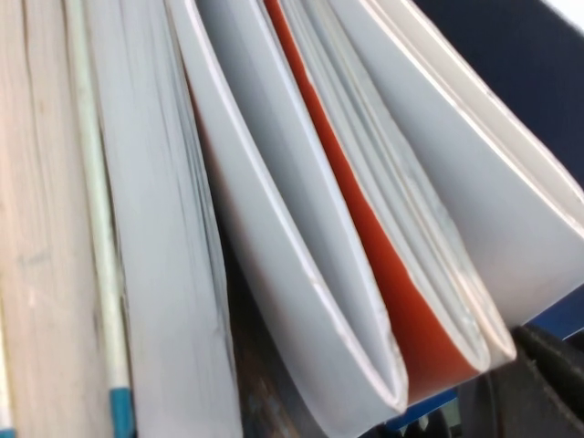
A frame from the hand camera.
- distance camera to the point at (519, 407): 8.3 cm
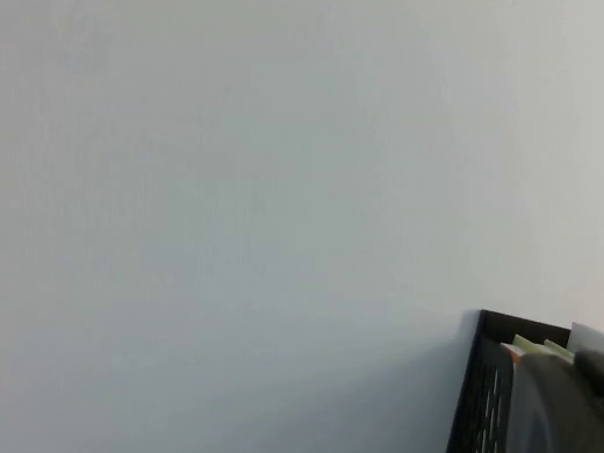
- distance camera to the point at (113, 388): 58.4 cm
